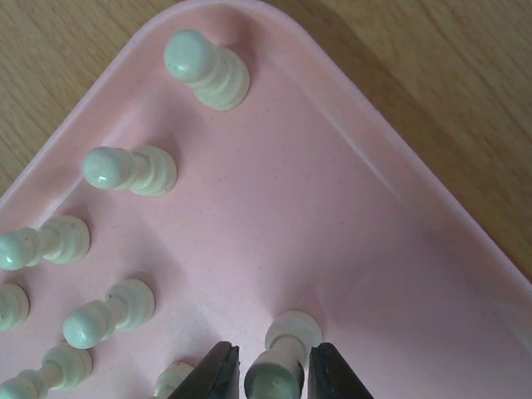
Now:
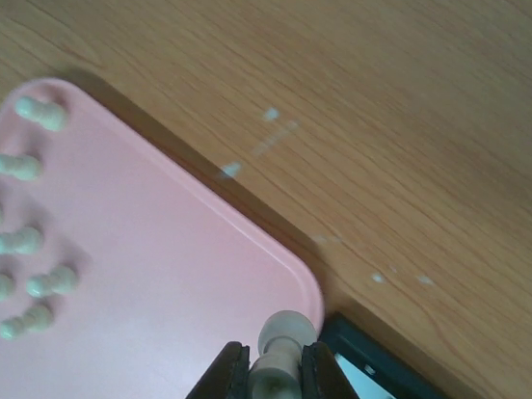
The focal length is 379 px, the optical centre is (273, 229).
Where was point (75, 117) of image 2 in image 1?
[262, 83]
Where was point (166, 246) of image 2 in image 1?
[401, 390]
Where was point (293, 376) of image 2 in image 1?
on the gripper
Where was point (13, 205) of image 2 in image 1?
[113, 231]
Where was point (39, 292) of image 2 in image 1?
out of view
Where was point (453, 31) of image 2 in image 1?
out of view
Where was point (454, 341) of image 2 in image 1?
out of view
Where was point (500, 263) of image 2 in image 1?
out of view
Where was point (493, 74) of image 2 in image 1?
out of view
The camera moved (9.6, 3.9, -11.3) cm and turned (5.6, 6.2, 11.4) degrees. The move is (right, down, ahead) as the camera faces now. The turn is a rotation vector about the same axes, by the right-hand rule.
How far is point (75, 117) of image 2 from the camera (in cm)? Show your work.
Same point in image 1: (262, 83)
Lens distortion: small
With the camera's turn undone = (262, 83) rotated by (-5.6, -6.2, -11.4) degrees = (197, 131)
Shift in x = 197 - 75 = 122 px
Pixels from centre = 197 - 273 = -76 px
Depth = (focal length · move right - pixels from centre · move ahead) / shift = (379 · 9.6 - (-76) · (-11.3)) / 122 = (3638.4 - 858.8) / 122 = 2779.6 / 122 = 22.8 cm
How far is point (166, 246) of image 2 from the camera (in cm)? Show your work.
Same point in image 1: (401, 390)
Lens distortion: small
With the camera's turn undone = (401, 390) rotated by (-5.6, -6.2, -11.4) degrees = (394, 404)
Shift in x = 394 - 166 = 228 px
Pixels from centre = 394 - 273 = 121 px
Depth = (focal length · move right - pixels from centre · move ahead) / shift = (379 · 9.6 - 121 · (-11.3)) / 228 = (3638.4 - (-1367.3)) / 228 = 5005.7 / 228 = 22.0 cm
